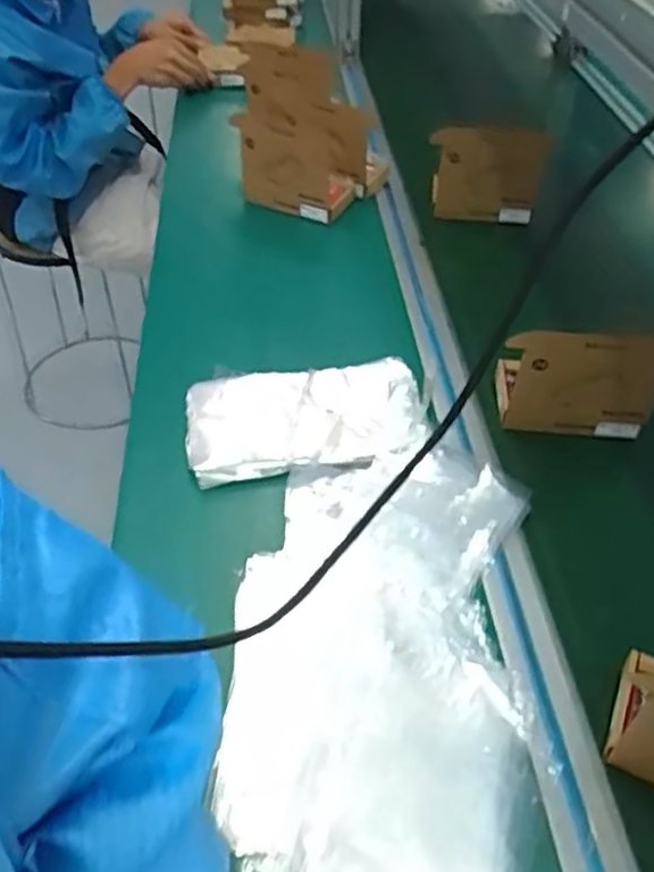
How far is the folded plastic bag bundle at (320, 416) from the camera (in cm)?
70.8
